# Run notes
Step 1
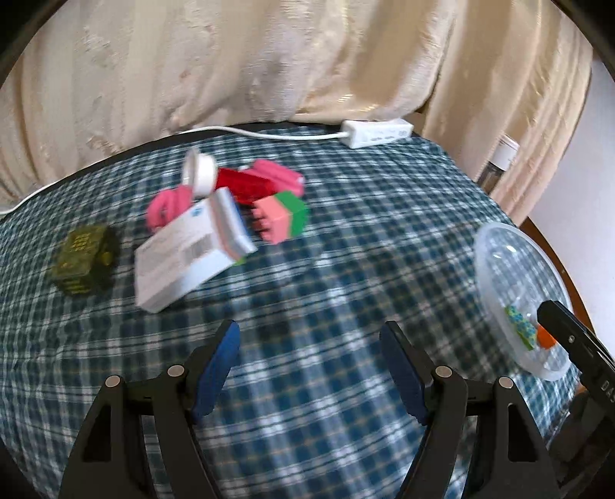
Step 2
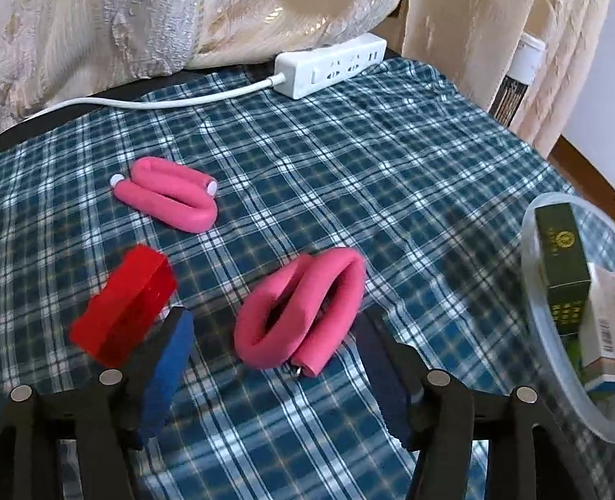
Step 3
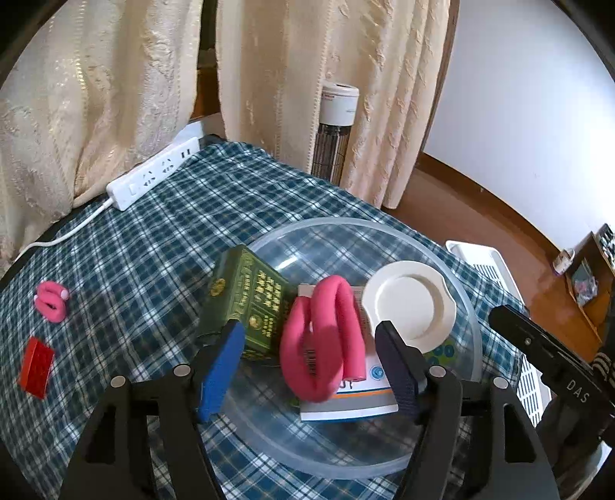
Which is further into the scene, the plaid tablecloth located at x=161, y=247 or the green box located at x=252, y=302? The plaid tablecloth.
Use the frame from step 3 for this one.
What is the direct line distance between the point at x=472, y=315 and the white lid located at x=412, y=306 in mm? About 88 mm.
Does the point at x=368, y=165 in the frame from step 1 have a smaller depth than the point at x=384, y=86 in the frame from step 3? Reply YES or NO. YES.
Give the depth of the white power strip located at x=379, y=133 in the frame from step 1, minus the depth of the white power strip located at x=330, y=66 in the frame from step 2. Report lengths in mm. 59 mm.
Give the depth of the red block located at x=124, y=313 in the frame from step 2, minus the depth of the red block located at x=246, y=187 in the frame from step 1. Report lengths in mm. -98 mm.
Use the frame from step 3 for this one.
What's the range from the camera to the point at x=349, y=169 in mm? About 832 mm.
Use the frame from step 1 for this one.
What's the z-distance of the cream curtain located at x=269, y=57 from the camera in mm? About 240 mm.
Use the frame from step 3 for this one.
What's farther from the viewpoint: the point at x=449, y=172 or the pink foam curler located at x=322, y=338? The point at x=449, y=172.
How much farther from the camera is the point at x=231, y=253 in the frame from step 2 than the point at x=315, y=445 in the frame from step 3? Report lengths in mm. 62 mm.
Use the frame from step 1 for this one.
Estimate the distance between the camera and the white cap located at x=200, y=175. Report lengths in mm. About 207 mm.
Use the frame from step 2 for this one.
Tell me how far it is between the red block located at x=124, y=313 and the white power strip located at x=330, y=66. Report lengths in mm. About 315 mm.
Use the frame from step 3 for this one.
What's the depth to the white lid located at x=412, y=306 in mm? About 146 mm.
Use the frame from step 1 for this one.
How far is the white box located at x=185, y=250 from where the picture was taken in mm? About 154 mm.
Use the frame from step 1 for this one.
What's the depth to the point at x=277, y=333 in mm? About 167 mm.
